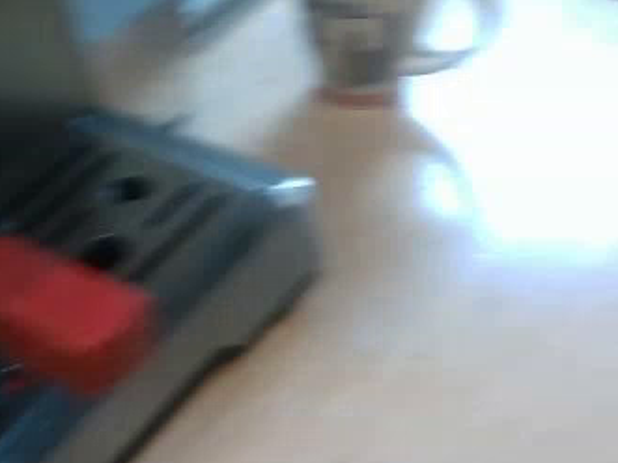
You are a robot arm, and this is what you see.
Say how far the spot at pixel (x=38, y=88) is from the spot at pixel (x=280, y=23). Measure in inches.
~9 inches
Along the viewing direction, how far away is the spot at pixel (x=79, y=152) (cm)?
The spot at pixel (x=79, y=152) sits about 52 centimetres away.
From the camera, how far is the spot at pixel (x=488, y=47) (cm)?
Looks like 67 centimetres.
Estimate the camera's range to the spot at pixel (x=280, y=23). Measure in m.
The depth is 0.71 metres.
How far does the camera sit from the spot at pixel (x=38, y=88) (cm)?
Approximately 51 centimetres.
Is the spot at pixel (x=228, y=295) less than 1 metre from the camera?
Yes
